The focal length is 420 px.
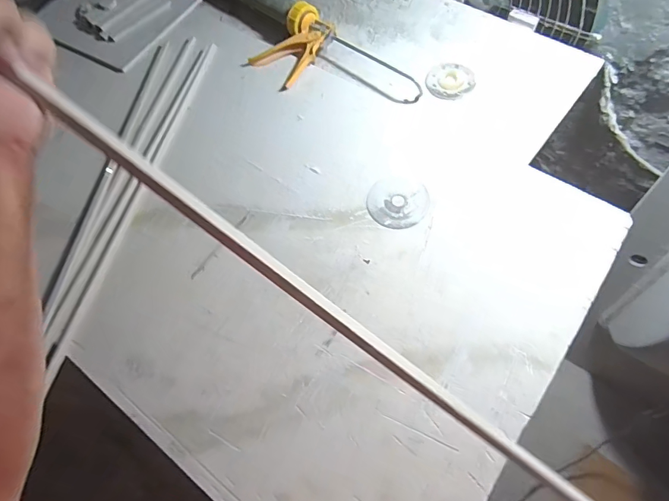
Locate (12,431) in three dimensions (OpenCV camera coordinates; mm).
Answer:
(-198, 112, 275)

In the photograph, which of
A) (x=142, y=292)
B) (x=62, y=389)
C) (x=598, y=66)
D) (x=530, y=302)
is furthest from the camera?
(x=62, y=389)

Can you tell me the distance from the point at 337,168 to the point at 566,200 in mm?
359

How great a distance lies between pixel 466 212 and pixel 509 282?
0.407ft

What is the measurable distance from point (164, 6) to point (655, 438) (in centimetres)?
168.4

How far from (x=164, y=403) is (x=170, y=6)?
78.3 centimetres

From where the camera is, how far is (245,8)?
858mm

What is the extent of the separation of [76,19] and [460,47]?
0.79 meters

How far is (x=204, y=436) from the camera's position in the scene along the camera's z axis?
1.738 ft

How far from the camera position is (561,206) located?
60.6 centimetres

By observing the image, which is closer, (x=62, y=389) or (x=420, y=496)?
(x=420, y=496)

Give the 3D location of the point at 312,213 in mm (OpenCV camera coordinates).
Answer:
(-32, -58, 649)

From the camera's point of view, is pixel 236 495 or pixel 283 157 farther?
pixel 283 157

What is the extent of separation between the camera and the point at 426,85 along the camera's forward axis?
741mm

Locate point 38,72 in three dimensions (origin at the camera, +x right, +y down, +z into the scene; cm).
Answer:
(-17.6, -10.8, 26.1)

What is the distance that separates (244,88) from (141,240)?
332 millimetres

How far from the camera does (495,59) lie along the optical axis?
2.482 ft

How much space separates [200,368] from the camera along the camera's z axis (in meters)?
0.58

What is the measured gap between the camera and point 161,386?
0.58m

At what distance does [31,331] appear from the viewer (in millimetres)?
277

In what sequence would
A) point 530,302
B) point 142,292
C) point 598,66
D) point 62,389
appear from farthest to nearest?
point 62,389, point 598,66, point 142,292, point 530,302

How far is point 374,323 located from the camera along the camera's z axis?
54.9cm

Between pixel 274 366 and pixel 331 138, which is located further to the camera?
pixel 331 138
